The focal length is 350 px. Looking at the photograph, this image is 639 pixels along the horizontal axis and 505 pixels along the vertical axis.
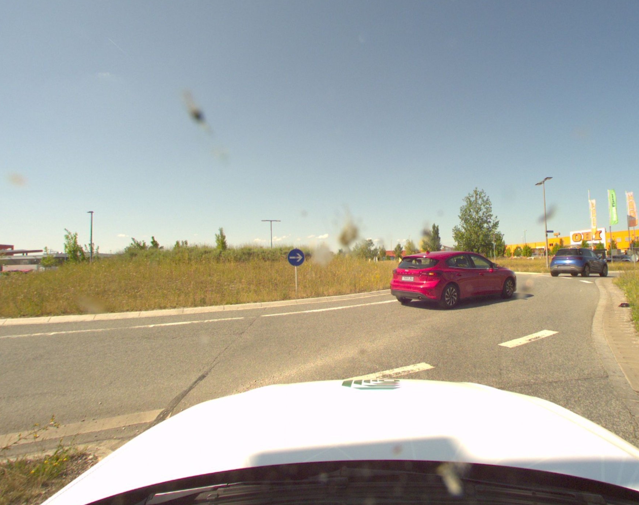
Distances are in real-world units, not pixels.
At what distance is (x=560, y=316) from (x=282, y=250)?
569 inches

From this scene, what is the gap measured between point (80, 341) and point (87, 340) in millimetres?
126

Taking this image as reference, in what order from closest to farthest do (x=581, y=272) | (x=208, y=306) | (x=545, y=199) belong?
(x=208, y=306) → (x=581, y=272) → (x=545, y=199)

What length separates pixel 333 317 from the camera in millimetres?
8087

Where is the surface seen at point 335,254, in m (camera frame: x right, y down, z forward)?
(1.12, 0.16, 22.74)

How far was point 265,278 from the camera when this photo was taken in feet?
46.1

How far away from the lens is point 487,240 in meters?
47.0

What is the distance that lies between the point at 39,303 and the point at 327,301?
25.1ft

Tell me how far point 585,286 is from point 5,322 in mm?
17800

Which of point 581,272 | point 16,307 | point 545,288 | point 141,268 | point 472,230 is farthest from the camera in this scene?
point 472,230

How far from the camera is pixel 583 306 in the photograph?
311 inches

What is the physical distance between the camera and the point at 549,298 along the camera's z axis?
9.37 meters

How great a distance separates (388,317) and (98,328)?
20.5ft

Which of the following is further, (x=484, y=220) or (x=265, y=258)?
(x=484, y=220)

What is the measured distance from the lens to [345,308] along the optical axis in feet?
30.4

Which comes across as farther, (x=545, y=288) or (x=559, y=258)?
(x=559, y=258)

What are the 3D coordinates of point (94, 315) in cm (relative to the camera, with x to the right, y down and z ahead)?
(-549, 153, 965)

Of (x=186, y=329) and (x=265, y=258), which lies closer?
(x=186, y=329)

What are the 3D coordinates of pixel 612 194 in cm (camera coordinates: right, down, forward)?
(3677, -716, 3992)

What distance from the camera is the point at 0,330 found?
29.2 ft

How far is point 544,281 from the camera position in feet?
48.2

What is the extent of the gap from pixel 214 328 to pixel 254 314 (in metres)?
1.62

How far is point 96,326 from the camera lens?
864cm
